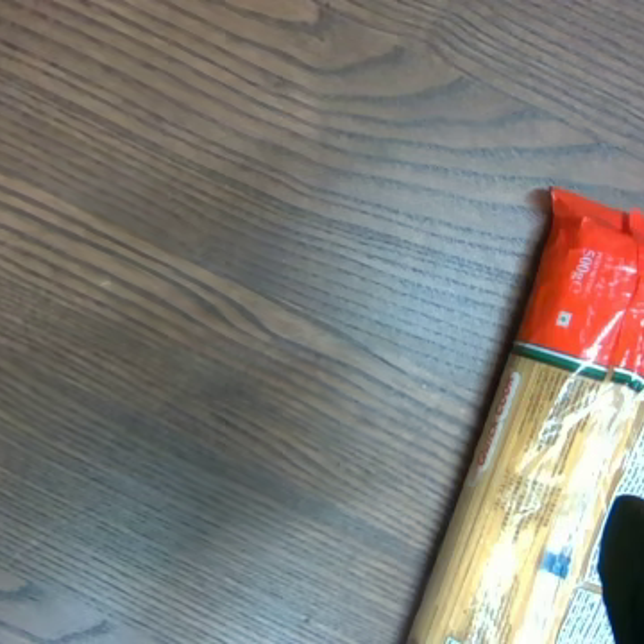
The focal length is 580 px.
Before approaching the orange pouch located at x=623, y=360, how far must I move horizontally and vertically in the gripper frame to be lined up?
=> 130 mm to the right; 38 mm down
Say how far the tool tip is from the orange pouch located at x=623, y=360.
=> 183 mm
